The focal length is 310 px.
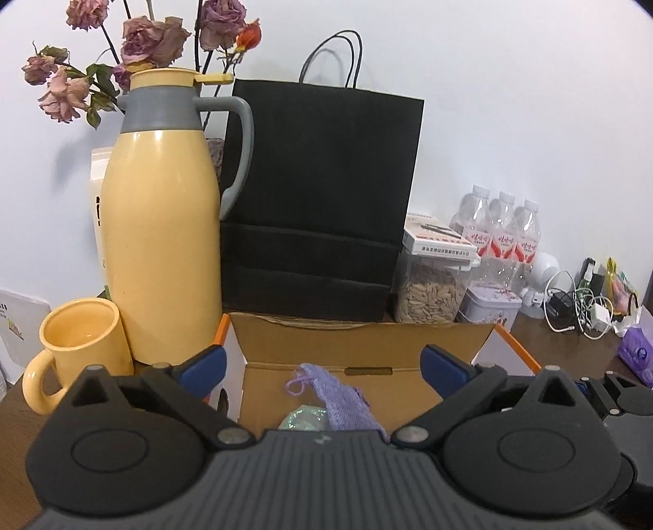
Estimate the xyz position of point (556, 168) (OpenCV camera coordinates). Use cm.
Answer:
(48.8, -21.5, 47.5)

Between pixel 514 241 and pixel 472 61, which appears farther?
pixel 514 241

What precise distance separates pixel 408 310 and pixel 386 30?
464 mm

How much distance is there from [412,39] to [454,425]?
1.807 feet

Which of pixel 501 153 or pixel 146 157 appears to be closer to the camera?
pixel 146 157

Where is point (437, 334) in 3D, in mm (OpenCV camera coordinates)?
(134, 75, 339)

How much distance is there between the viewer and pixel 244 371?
12.11 inches

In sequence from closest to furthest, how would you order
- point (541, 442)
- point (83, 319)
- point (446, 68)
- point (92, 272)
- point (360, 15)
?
point (541, 442), point (83, 319), point (360, 15), point (446, 68), point (92, 272)

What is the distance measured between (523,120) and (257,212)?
1.699 ft

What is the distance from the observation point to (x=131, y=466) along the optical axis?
41 mm

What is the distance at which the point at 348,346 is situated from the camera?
330 millimetres

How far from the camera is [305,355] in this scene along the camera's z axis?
0.329 m

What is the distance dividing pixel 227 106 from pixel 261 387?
28.7 cm

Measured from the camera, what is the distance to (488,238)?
0.485 metres

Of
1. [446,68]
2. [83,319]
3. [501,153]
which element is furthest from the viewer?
[501,153]

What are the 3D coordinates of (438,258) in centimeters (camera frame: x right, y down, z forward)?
(14.9, -1.7, 37.9)

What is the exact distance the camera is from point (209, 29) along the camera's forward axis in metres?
0.231

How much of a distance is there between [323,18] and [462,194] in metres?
0.397

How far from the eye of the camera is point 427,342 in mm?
342

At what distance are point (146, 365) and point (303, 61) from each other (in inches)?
19.33

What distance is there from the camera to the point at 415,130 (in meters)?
0.347

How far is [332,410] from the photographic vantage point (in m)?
0.211

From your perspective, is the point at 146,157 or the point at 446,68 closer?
the point at 146,157
